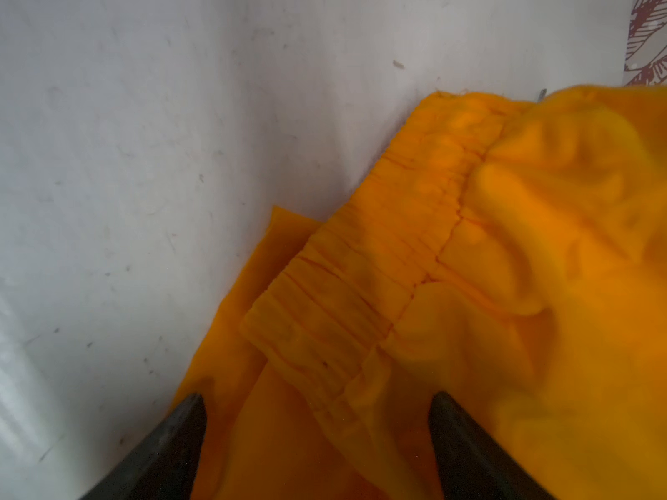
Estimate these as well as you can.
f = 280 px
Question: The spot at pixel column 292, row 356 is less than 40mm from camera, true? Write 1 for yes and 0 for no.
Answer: 0

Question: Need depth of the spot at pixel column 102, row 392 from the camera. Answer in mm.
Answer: approx. 83mm

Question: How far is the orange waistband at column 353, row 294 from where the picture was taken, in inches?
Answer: approx. 3.9in

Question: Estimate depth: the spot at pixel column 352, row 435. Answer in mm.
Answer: approx. 87mm

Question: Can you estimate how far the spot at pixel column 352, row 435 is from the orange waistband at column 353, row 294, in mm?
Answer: approx. 40mm

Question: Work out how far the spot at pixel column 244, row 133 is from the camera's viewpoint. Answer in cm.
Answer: approx. 9.6cm

